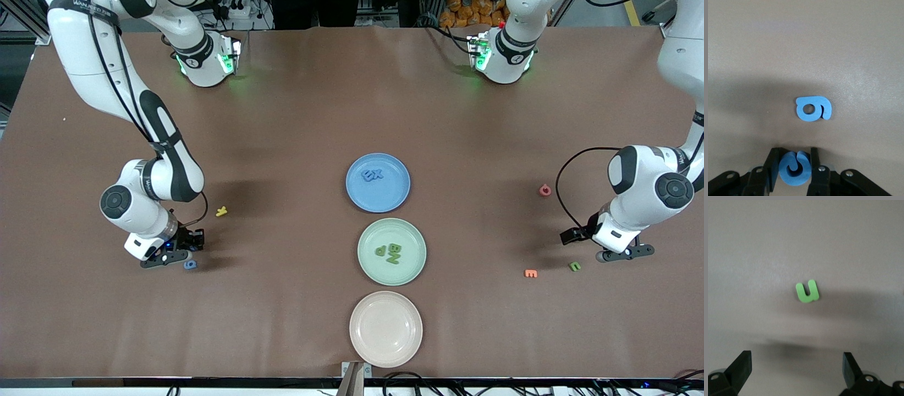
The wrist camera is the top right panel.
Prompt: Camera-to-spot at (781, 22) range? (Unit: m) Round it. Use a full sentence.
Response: The spot at (781, 22) sits 0.15 m from the camera.

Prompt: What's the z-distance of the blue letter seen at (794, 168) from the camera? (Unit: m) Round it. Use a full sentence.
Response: In camera coordinates, the blue letter seen at (794, 168) has a depth of 0.15 m.

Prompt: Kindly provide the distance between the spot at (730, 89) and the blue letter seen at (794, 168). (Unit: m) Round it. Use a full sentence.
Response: From the spot at (730, 89) to the blue letter seen at (794, 168) it is 0.10 m.

